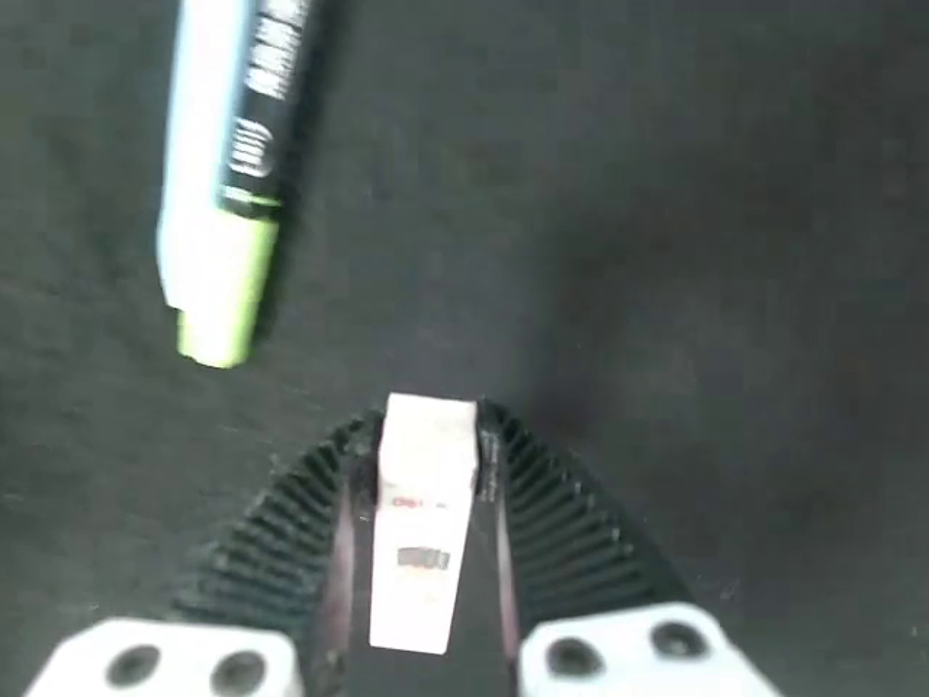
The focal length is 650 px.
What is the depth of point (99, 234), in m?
0.161
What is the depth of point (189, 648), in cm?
7.6
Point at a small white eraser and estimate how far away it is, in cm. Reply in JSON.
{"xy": [427, 456], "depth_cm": 12.2}
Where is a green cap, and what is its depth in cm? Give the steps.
Pixel: (218, 318)
Edge pixels: (195, 283), (260, 298)
Span in pixels = √((260 - 195)² + (298 - 283)²) = 67 px
Real span ≈ 1.6 cm
Distance = focal length × real span / span in pixels = 650 × 1.6 / 67 = 15.5 cm
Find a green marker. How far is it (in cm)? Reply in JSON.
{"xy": [234, 250], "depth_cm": 15.2}
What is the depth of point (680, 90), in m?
0.144
